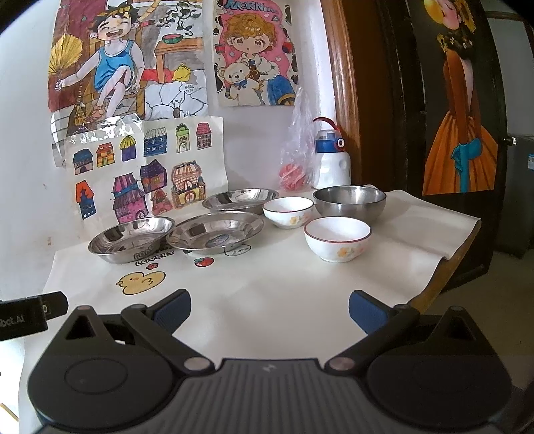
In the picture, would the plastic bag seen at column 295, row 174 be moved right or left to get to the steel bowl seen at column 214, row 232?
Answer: left
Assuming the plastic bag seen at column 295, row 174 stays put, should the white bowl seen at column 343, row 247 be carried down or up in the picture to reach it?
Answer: up
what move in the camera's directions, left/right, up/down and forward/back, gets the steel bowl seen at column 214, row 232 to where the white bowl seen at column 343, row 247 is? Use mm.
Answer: right: 186, down: 17, back: 160
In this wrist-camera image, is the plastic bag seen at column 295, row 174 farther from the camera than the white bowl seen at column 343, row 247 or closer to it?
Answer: farther
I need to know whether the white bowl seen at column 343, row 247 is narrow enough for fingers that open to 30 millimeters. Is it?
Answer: no
